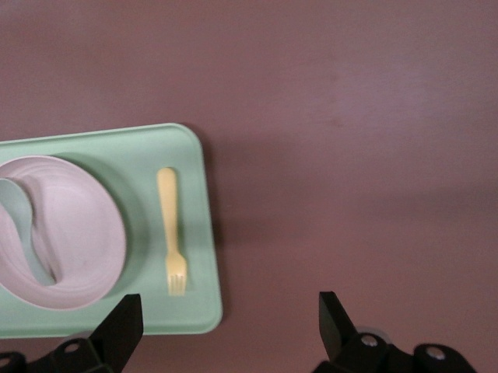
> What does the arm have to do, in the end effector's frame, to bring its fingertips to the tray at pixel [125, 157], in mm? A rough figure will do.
136 millimeters to the left, 73 millimeters up, 203 millimeters forward.
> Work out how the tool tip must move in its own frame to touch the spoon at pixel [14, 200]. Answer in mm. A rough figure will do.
276 millimeters to the left, 21 millimeters up, 206 millimeters forward.
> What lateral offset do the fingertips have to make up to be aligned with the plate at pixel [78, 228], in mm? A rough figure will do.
206 millimeters to the left.
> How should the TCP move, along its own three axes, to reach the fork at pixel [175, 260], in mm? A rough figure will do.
81 millimeters to the left, 54 millimeters down, 204 millimeters forward.
